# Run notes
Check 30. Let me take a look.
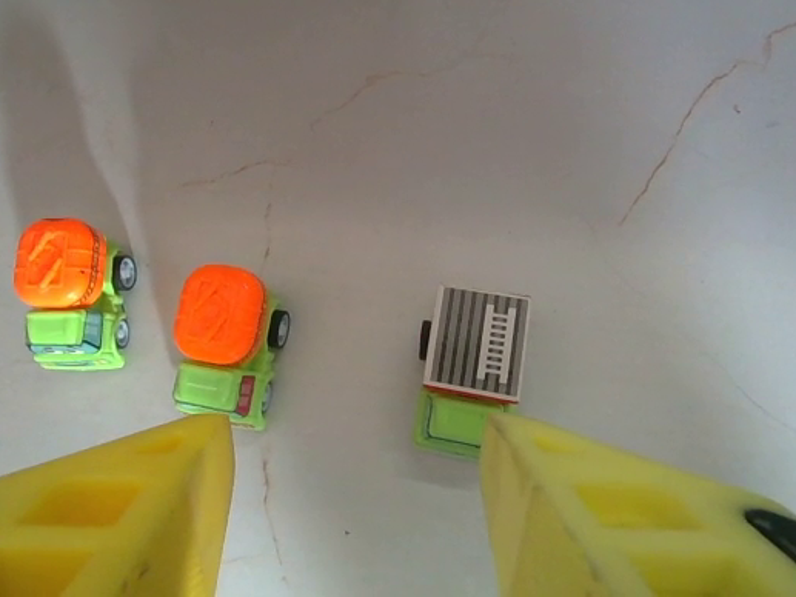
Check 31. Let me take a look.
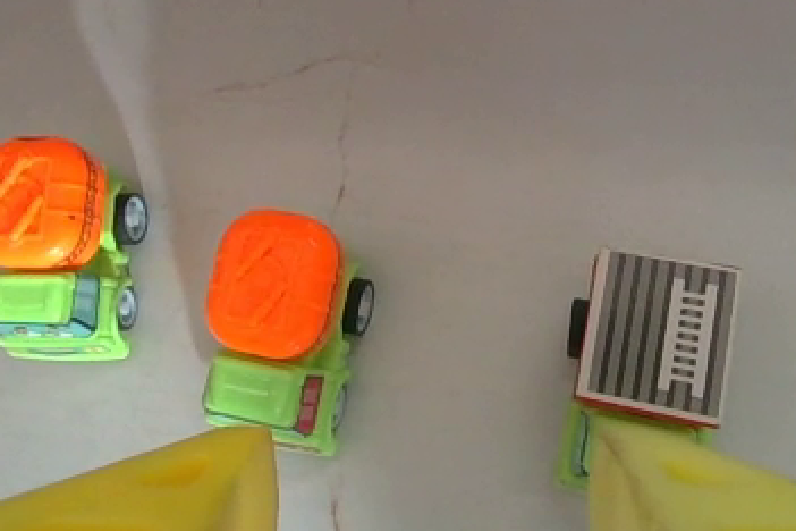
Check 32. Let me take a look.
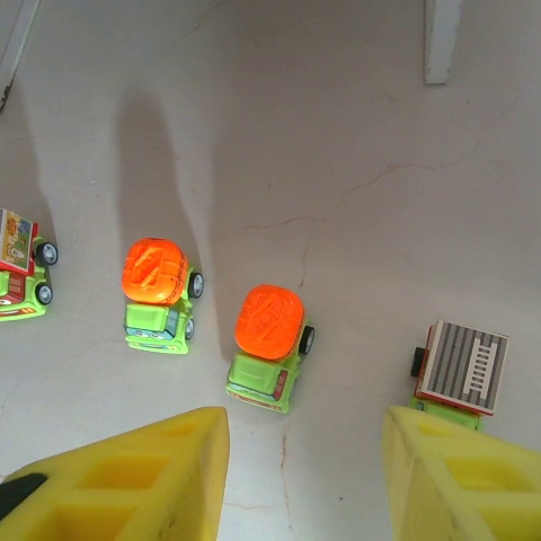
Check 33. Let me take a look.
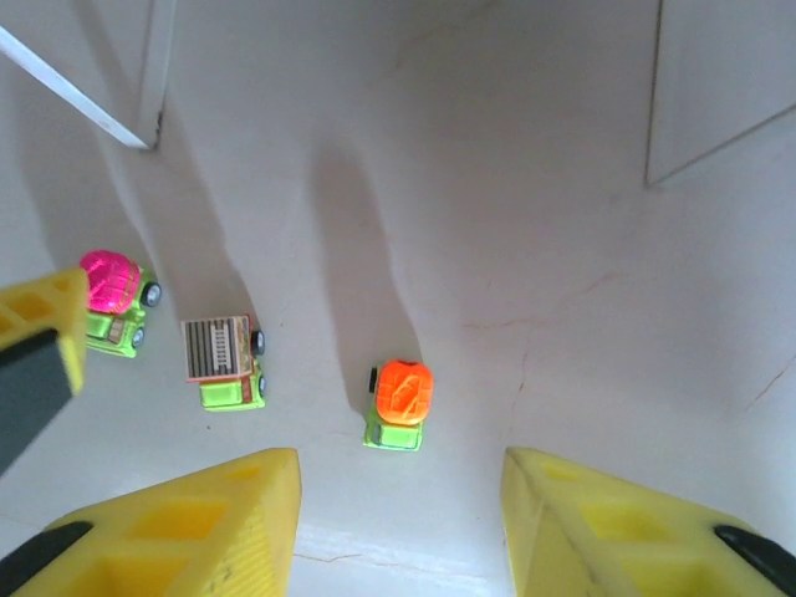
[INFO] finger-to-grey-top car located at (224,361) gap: 15 cm
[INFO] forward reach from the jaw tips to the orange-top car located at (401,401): 11 cm
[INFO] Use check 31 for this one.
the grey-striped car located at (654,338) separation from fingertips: 8 cm
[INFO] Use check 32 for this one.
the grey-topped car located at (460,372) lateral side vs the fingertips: right
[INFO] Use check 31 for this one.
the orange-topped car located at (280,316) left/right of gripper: left
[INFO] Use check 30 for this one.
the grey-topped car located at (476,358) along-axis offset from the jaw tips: 6 cm
